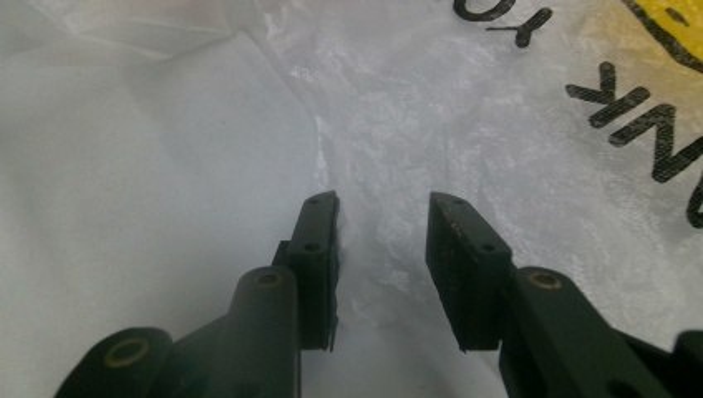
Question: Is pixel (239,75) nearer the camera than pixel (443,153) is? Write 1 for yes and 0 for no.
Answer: 0

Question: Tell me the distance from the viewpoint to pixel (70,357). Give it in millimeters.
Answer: 105 mm

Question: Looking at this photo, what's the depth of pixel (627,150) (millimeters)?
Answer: 130 mm

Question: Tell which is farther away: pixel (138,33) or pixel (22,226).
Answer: pixel (138,33)

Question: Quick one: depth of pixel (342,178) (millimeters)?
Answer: 114 mm

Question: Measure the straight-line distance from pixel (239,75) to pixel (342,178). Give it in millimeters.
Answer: 73 mm

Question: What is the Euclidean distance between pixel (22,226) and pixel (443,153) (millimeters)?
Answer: 149 mm

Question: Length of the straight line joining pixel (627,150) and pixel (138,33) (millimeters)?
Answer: 201 mm

